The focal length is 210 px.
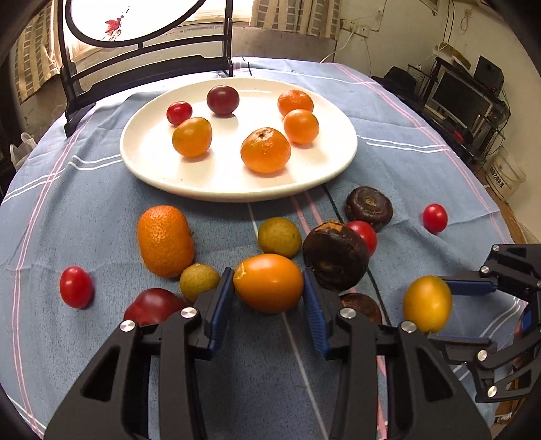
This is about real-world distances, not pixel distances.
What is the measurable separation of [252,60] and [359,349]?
0.65 meters

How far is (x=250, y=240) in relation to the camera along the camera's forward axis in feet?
0.49

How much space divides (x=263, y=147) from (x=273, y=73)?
375mm

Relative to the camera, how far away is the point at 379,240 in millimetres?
158

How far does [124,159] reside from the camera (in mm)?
137

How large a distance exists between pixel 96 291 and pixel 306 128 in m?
0.23

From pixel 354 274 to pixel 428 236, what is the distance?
0.355 feet

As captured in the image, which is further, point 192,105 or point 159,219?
point 192,105

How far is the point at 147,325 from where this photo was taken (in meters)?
0.07

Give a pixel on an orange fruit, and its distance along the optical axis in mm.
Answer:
(268, 283), 101 mm

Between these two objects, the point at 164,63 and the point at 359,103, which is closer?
the point at 164,63

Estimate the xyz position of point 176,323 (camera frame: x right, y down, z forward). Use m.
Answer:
(-0.035, 0.039, 0.068)

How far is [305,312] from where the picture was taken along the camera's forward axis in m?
0.12

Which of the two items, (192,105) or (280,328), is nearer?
(280,328)

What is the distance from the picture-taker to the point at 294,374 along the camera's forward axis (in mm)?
96

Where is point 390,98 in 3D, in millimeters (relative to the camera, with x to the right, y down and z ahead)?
(316, -318, 393)

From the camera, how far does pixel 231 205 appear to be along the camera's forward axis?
165 mm

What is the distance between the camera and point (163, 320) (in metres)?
0.08
